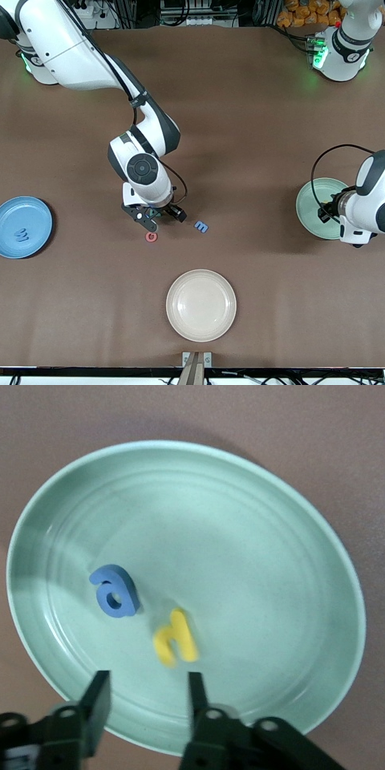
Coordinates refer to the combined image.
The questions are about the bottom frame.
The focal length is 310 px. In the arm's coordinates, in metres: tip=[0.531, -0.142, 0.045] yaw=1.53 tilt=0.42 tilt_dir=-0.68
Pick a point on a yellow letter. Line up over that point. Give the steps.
Yellow letter: pixel (176, 638)
Going straight down, the gripper lands at: (168, 650)
Offset right in the image ~ 0.006 m
Offset up in the image ~ 0.010 m
Image right, in the arm's axes = (cos(yaw), sin(yaw)) = (cos(1.53), sin(1.53)) = (0.041, 0.999)
Image up, in the arm's axes = (-sin(yaw), cos(yaw)) = (-0.999, 0.041)
Move = offset right * image right + offset up * image up = 0.006 * (0.041, 0.999) + 0.010 * (-0.999, 0.041) = (-0.010, 0.006) m
Target = tip + move = (0.531, -0.142) + (-0.010, 0.006) = (0.521, -0.136) m
Distance to move = sqrt((-0.010)**2 + 0.006**2) = 0.012 m
Lined up before the move (within 0.02 m)? 0.012 < 0.02, so yes
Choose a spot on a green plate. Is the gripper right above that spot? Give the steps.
Green plate: pixel (62, 521)
Going straight down, the gripper lands at: (168, 650)
Offset right in the image ~ -0.060 m
Offset up in the image ~ 0.083 m
Image right, in the arm's axes = (cos(yaw), sin(yaw)) = (cos(1.53), sin(1.53)) = (0.041, 0.999)
Image up, in the arm's axes = (-sin(yaw), cos(yaw)) = (-0.999, 0.041)
Move = offset right * image right + offset up * image up = -0.060 * (0.041, 0.999) + 0.083 * (-0.999, 0.041) = (-0.085, -0.057) m
Target = tip + move = (0.531, -0.142) + (-0.085, -0.057) = (0.446, -0.199) m
Distance to move = sqrt((-0.085)**2 + (-0.057)**2) = 0.102 m
Lined up (within 0.02 m)? 0.102 >= 0.02, so no
